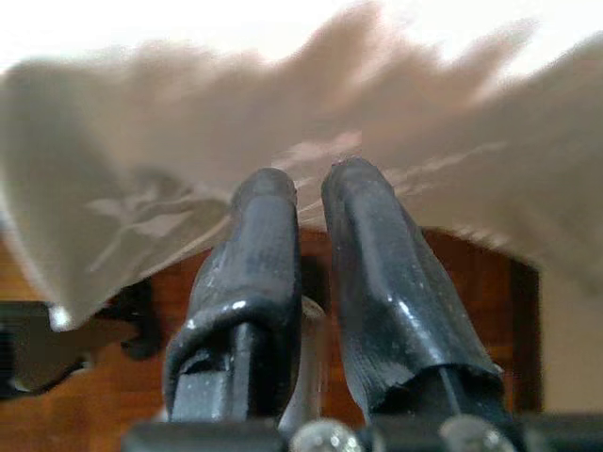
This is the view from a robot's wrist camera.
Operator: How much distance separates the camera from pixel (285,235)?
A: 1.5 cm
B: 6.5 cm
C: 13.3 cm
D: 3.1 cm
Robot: B
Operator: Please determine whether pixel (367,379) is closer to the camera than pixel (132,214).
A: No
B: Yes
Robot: B
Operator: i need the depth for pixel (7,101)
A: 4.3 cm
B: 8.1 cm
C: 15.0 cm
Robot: C
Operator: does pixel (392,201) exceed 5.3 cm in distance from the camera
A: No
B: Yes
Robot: B
